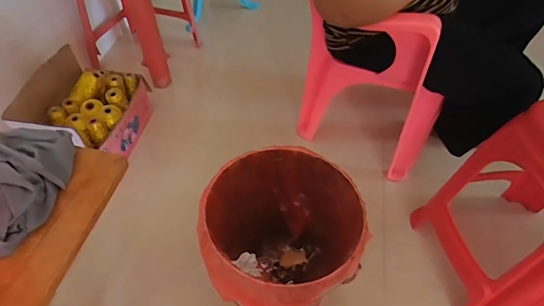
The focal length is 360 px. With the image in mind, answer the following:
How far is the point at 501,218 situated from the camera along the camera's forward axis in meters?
1.066

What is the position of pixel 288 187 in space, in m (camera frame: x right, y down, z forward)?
(0.037, 0.085, 0.872)

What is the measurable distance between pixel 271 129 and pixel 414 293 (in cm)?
65.7

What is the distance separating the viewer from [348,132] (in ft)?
3.996

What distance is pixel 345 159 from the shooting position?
50.22 inches

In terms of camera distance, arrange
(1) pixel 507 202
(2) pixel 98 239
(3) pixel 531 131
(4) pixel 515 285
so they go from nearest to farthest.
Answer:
(3) pixel 531 131, (4) pixel 515 285, (2) pixel 98 239, (1) pixel 507 202

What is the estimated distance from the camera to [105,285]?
0.827 meters

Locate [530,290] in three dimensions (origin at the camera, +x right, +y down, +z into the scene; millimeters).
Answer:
(511, 274, 746)

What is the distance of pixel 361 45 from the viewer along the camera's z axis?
92.4cm

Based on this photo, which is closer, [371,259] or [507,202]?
[371,259]

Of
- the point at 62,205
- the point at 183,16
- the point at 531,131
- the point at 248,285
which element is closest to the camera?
the point at 62,205

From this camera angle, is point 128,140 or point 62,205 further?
point 128,140

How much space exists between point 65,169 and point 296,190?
54.3 centimetres

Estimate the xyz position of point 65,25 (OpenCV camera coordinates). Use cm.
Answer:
(-73.4, -45.3, 123.3)

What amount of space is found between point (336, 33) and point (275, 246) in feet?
1.894

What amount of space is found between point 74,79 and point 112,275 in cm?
68.0

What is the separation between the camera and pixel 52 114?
102.4 cm

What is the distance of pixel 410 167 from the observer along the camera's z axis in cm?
110.3

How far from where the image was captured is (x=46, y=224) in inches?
15.68

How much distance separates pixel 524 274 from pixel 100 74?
48.09 inches

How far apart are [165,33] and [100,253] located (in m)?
1.194

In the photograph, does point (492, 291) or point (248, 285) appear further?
point (492, 291)

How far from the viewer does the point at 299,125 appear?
3.997 ft
